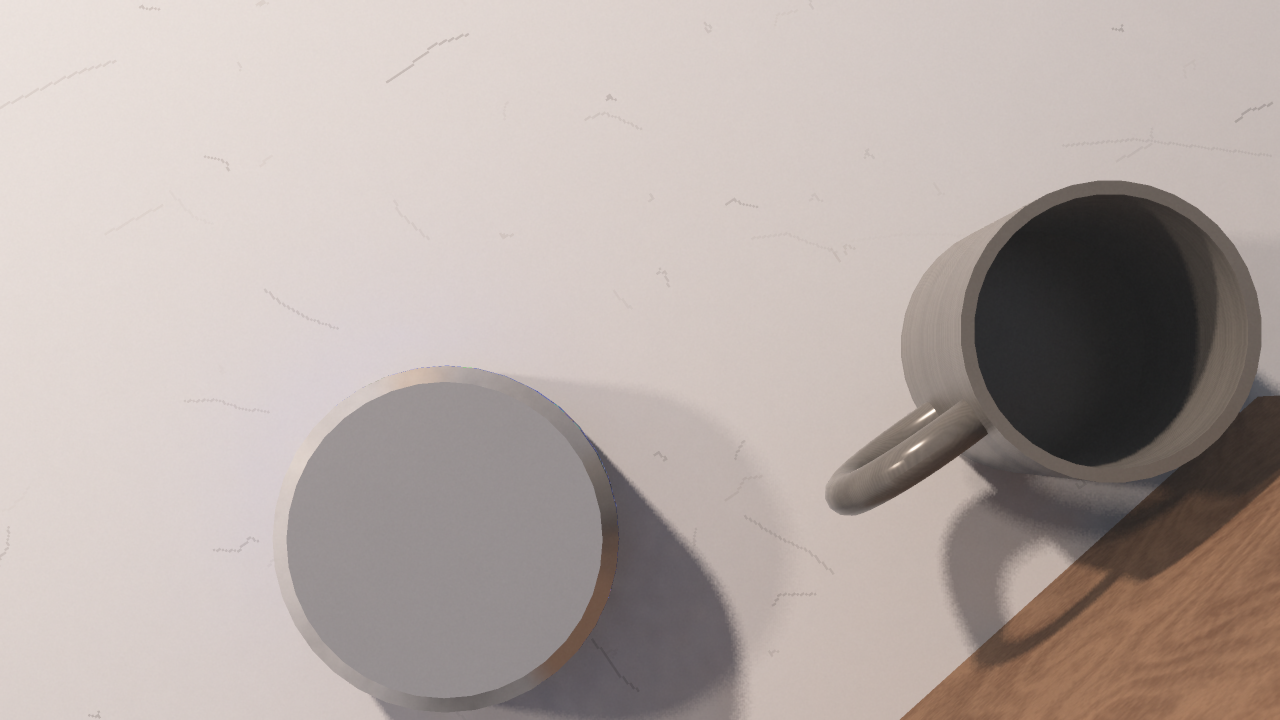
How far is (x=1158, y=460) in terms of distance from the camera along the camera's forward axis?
0.46 metres

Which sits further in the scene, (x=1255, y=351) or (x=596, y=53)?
(x=596, y=53)

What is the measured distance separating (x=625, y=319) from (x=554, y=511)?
0.06 m

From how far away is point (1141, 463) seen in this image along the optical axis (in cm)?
46.2

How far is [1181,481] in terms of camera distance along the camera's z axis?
0.53 metres

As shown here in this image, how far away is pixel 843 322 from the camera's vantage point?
1.798ft

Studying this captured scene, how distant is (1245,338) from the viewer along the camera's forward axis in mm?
459

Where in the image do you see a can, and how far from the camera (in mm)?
(446, 538), 510 mm

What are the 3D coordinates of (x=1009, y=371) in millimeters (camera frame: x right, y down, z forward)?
(96, 3, 544)

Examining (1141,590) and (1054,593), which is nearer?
(1141,590)

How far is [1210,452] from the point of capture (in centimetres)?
53.6

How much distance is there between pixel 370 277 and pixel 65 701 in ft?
0.44

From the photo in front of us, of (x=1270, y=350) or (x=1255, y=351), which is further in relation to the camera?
(x=1270, y=350)

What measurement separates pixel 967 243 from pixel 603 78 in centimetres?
11.0

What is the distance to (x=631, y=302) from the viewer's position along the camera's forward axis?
54.7 cm

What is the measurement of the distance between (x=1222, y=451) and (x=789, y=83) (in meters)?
0.15

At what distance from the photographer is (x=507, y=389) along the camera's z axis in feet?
1.68

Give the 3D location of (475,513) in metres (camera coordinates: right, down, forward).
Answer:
(-0.040, 0.037, 0.510)
